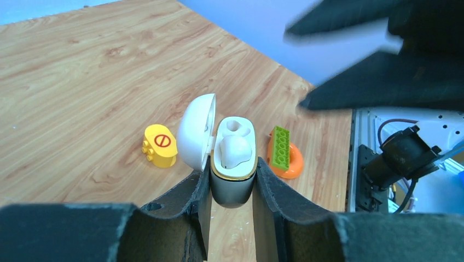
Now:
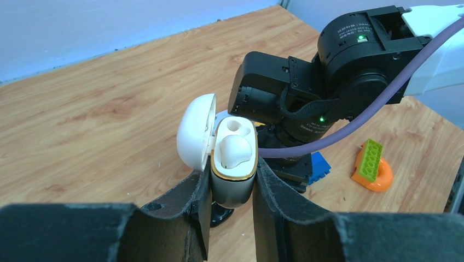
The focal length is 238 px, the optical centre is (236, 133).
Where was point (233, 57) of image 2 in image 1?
[111, 50]
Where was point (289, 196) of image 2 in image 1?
on the gripper
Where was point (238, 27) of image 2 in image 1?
[113, 15]
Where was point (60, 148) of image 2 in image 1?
out of view
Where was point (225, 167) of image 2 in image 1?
moved
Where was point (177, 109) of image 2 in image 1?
[27, 128]
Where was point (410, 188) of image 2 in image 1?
[318, 166]
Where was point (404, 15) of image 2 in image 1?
out of view
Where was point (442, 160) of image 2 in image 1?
[337, 134]
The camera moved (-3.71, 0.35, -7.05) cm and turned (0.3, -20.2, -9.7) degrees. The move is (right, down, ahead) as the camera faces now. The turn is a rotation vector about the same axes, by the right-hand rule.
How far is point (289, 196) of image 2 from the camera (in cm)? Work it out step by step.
Match in image 1: it moves with the camera, so can't triangulate
Estimated depth ≈ 8.9 cm
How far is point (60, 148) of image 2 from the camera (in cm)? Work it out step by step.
Match in image 1: out of view, so can't triangulate
Estimated depth ≈ 37.3 cm
